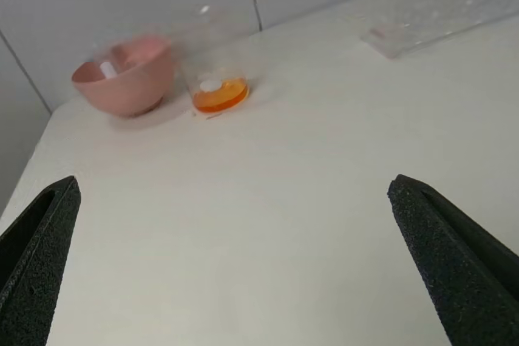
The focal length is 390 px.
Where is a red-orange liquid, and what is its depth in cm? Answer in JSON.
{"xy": [213, 101], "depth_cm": 48.7}
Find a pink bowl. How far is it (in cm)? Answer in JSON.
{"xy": [125, 95], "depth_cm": 50.8}
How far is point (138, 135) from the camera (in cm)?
50.0
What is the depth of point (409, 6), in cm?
50.8
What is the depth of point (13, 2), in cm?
59.7
